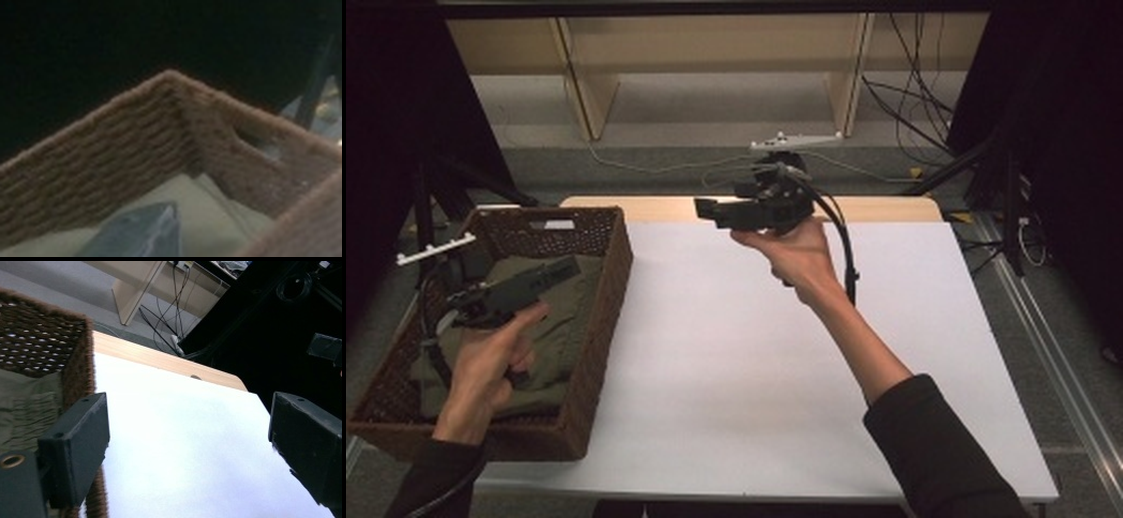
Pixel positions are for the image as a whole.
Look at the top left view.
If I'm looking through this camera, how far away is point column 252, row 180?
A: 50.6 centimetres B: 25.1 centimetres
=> A
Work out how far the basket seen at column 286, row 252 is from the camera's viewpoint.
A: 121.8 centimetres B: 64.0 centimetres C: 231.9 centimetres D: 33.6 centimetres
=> D
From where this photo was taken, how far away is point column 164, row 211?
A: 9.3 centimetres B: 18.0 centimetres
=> A
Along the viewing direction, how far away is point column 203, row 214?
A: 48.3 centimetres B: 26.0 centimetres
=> A
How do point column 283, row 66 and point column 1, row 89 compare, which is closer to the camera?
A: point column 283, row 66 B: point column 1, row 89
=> B
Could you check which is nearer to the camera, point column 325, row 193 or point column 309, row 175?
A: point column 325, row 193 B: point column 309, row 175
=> A
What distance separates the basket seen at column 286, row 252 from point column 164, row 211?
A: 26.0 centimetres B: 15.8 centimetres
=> A
